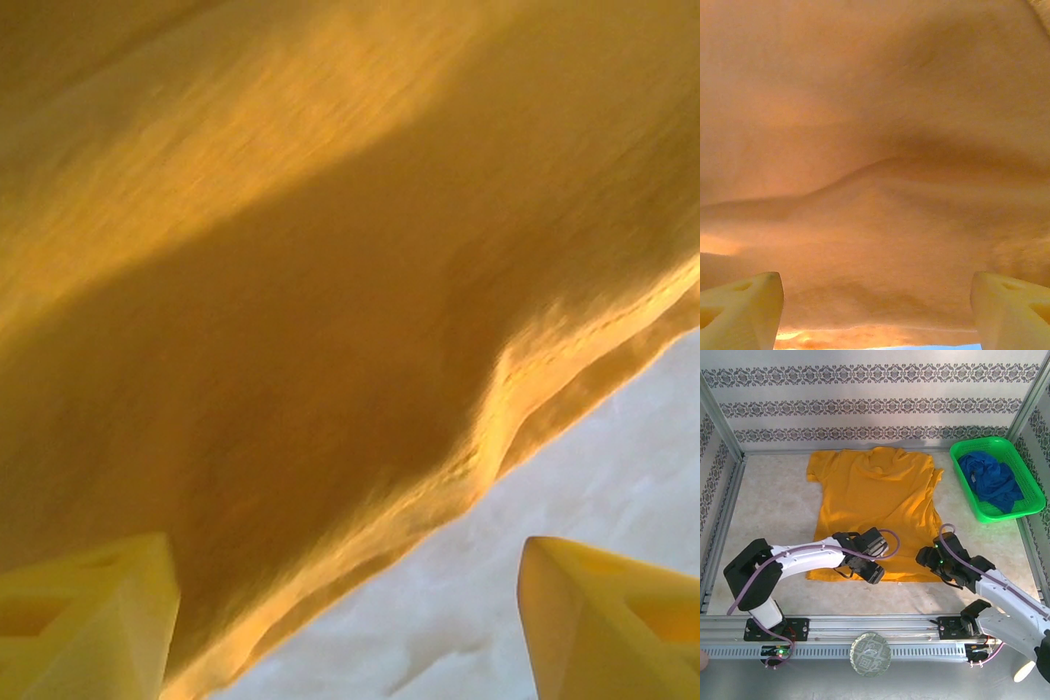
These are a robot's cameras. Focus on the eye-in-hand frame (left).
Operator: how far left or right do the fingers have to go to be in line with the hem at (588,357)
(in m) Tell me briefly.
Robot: Measured left/right from the fingertips, the hem at (588,357) sits 0.049 m right.
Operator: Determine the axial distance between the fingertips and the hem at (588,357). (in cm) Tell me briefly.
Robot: The axial distance from the jaws to the hem at (588,357) is 3.6 cm.
